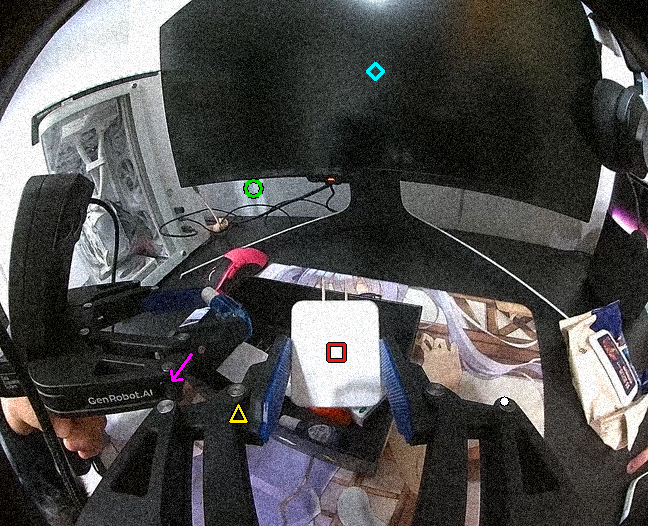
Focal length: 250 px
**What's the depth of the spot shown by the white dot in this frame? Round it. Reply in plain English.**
About 6 cm from the camera.

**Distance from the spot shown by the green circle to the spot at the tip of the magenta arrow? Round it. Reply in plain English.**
Around 61 cm, point to point.

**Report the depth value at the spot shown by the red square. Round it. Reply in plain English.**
12 cm, roughly.

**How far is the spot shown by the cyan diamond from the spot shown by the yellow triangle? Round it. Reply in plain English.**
It's about 27 cm.

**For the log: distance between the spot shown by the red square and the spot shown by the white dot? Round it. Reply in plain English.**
roughly 8 cm

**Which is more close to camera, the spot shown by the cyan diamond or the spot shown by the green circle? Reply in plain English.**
Should be the spot shown by the cyan diamond.

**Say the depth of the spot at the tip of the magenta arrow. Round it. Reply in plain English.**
About 8 cm from the camera.

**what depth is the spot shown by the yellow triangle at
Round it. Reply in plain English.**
Close to 7 cm.

